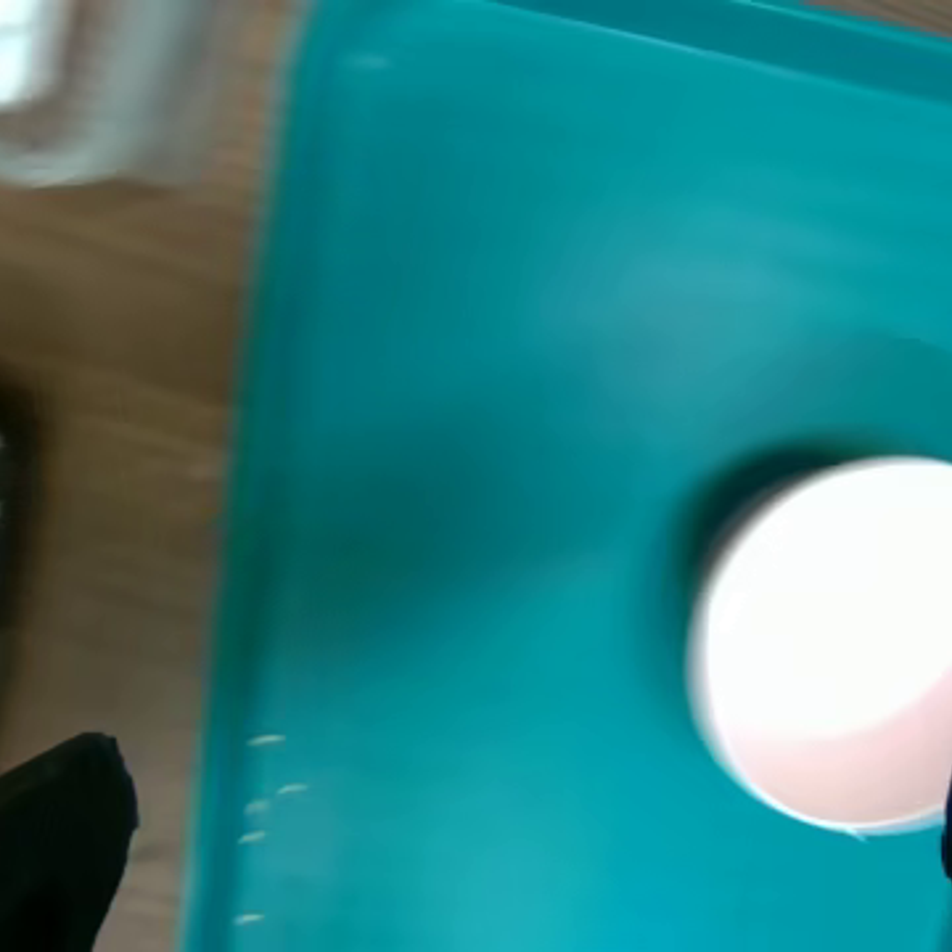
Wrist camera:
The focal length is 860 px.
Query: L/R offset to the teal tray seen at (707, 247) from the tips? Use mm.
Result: right 54mm
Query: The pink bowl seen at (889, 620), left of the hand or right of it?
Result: right
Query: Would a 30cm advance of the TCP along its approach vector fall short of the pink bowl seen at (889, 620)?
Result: no
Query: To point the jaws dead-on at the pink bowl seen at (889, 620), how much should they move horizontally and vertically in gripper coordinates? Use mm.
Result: right 124mm / down 107mm
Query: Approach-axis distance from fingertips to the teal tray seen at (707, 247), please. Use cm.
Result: 21.4cm
